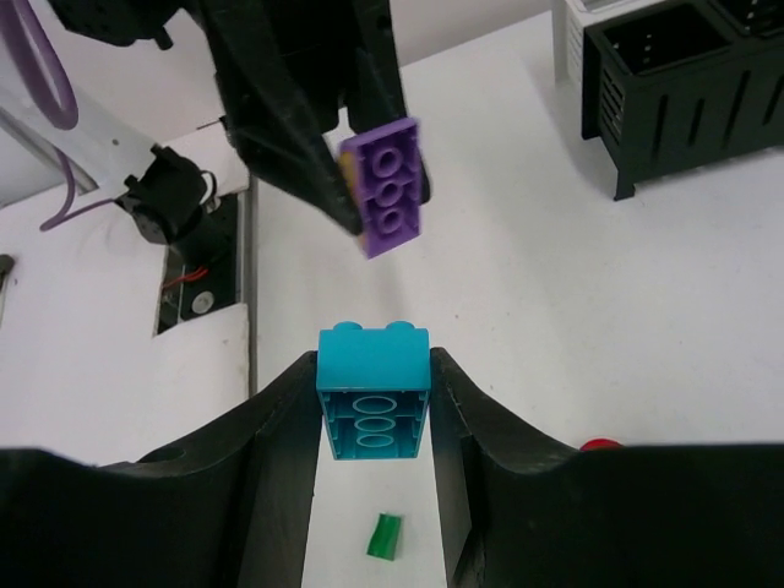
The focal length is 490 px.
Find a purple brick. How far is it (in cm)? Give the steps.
Pixel: (382, 162)
Endpoints: (376, 129), (405, 242)
Size in the image = √((405 - 376)² + (242 - 129)²) = 117 px
Actual size ≈ 5.8 cm
Depth = focal length · actual size / size in the image = 490 · 5.8 / 117 = 24.3 cm
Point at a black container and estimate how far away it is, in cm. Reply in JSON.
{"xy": [684, 76], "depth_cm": 37.7}
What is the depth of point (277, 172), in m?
0.24
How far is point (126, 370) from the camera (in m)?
0.56
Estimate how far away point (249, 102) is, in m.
0.22
